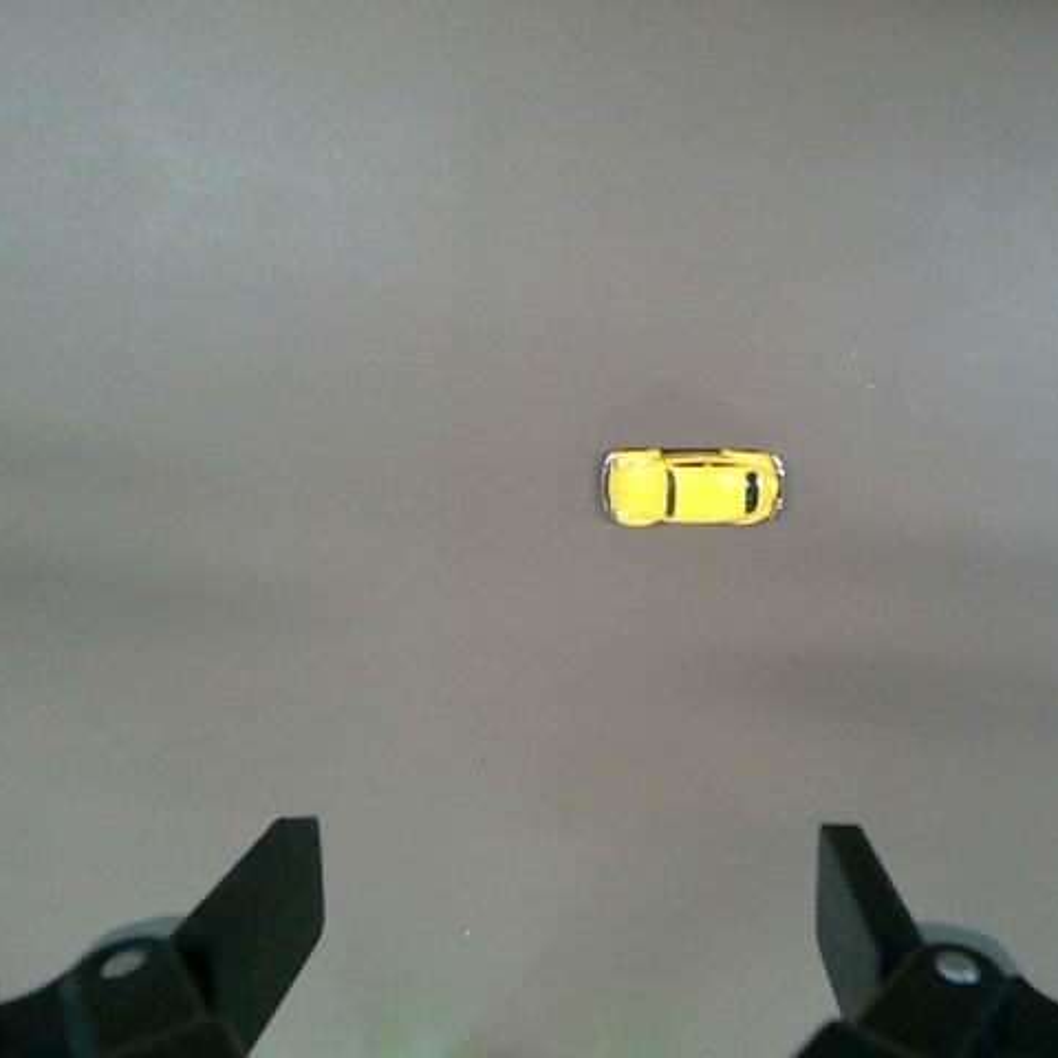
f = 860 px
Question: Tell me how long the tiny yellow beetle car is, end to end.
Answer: 11.0 cm.

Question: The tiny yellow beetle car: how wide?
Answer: 4.3 cm.

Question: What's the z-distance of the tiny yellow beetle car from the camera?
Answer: 51.2 cm.

